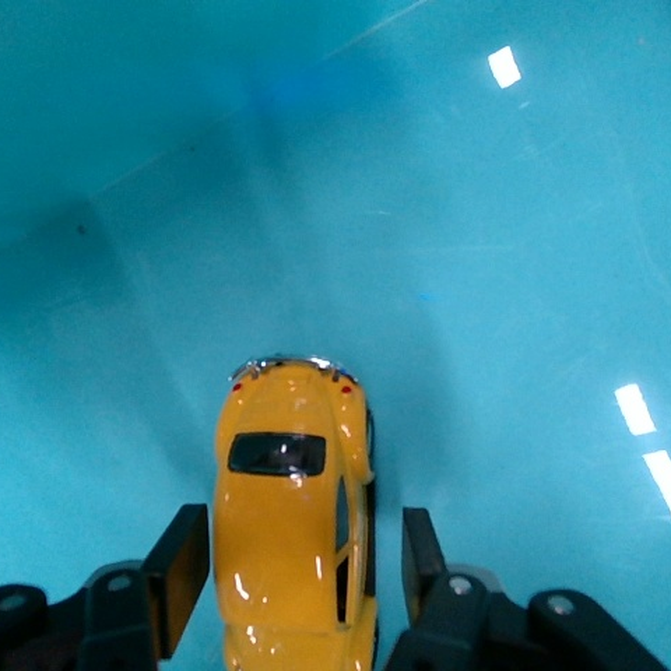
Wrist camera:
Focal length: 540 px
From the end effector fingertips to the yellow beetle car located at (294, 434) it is 4.2 centimeters.
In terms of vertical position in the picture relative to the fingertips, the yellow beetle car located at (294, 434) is further up.
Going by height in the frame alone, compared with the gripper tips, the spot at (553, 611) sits lower.
